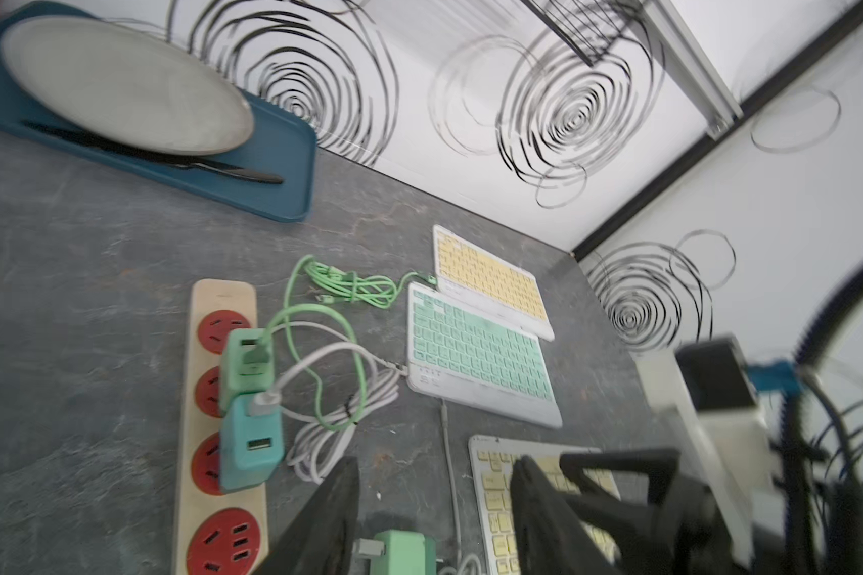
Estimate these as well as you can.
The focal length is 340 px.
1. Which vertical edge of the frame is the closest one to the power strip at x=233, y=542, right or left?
left
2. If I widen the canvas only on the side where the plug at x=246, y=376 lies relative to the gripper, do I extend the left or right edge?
left
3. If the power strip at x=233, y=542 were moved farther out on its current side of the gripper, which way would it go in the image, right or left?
left
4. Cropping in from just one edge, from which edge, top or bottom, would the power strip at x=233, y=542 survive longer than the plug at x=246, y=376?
top
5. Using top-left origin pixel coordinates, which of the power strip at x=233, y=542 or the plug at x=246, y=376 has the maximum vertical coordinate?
the power strip
